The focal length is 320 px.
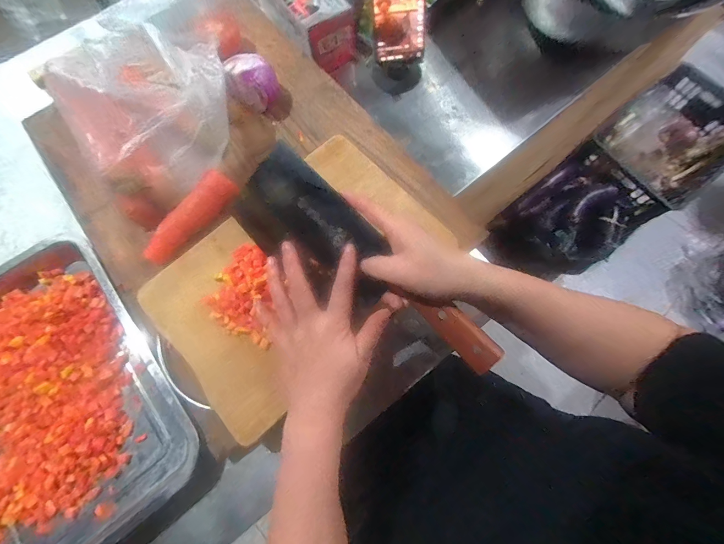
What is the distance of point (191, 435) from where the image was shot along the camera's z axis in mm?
329

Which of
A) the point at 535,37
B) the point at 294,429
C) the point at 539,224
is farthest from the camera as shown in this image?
the point at 539,224

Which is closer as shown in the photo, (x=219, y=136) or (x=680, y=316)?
(x=219, y=136)

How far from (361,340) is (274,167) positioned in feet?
0.614

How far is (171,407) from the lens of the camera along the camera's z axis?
33.8 cm

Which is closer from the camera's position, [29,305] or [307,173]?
[307,173]

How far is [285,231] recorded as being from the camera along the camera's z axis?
1.066ft

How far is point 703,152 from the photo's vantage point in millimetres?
1247

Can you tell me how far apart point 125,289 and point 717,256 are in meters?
1.752

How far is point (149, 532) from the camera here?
0.316 m

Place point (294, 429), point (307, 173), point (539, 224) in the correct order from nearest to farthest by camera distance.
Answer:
point (294, 429) < point (307, 173) < point (539, 224)

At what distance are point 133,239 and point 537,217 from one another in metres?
1.049

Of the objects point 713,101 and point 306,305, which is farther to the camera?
point 713,101

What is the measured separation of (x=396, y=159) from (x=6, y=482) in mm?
545

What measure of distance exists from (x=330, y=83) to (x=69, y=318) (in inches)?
17.46

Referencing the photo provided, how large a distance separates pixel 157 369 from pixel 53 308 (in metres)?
0.153

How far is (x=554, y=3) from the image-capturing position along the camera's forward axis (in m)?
0.473

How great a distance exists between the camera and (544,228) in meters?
1.026

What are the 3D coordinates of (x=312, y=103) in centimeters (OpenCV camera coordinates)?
(-6.9, -23.4, 44.9)

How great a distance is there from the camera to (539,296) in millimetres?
276

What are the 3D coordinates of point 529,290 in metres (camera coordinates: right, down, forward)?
(0.142, 0.016, 0.273)

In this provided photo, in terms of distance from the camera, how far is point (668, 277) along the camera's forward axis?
1202mm

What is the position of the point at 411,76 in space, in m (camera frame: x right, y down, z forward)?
(0.081, -0.317, 0.524)
